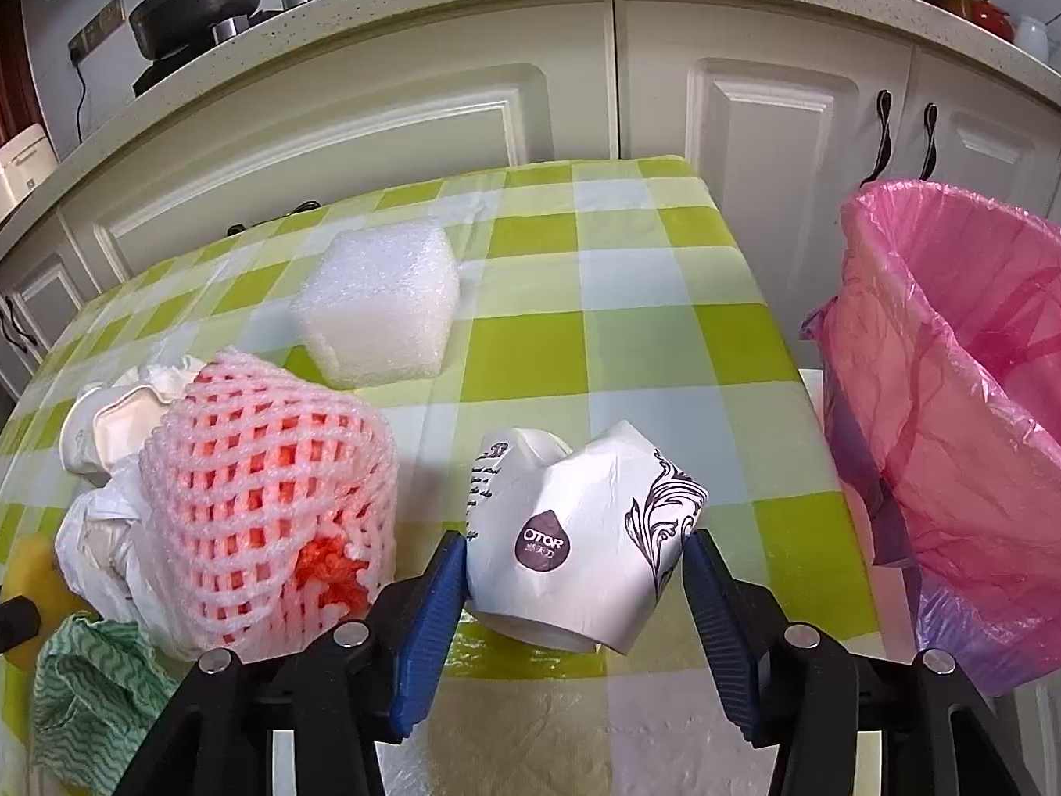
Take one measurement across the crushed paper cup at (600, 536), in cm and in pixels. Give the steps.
Actual size ≈ 5.4 cm
Edge pixels: (467, 534), (684, 538)
Apparent size = √((684 − 467)² + (538 − 534)²) = 217 px
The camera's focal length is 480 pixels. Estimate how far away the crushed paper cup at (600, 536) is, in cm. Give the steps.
Distance = focal length × actual size ÷ apparent size = 480 × 5.4 ÷ 217 = 11.9 cm
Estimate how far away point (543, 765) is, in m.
0.115
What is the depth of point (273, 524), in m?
0.096
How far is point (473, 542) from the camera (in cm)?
11.4
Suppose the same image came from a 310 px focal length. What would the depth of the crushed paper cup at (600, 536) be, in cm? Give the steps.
Distance = focal length × actual size ÷ apparent size = 310 × 5.4 ÷ 217 = 7.7 cm
